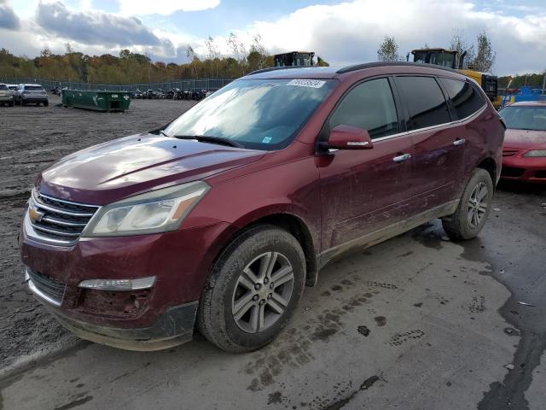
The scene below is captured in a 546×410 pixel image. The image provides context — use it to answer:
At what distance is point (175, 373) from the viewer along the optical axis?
267 cm

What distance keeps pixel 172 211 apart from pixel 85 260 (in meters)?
0.52

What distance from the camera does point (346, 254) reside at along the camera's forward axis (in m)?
3.50

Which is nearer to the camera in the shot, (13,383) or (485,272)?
(13,383)

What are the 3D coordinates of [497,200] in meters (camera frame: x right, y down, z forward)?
(3.68, -0.08, 6.95)

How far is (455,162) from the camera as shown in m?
4.32

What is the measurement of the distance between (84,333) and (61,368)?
0.44 meters

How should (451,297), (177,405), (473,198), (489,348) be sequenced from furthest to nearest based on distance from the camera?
1. (473,198)
2. (451,297)
3. (489,348)
4. (177,405)

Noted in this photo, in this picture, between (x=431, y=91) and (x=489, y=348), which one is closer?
(x=489, y=348)

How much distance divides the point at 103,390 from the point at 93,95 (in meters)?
30.5

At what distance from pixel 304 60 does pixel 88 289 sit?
1910 centimetres

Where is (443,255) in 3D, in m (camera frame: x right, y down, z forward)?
(1.82, 0.54, 4.54)

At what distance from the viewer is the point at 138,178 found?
2.50 m

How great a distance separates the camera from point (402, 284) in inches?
152

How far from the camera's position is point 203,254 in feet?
7.96

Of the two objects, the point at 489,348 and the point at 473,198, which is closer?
the point at 489,348

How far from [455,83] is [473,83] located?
0.56 metres

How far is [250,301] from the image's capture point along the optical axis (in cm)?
274

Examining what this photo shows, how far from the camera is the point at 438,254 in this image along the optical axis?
4.59 m

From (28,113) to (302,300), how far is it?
90.6ft

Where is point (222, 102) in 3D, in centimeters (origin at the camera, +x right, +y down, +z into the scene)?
(-47, -94, 391)

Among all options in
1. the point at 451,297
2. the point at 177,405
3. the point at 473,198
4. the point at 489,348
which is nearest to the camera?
the point at 177,405

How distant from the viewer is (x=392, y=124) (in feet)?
12.0
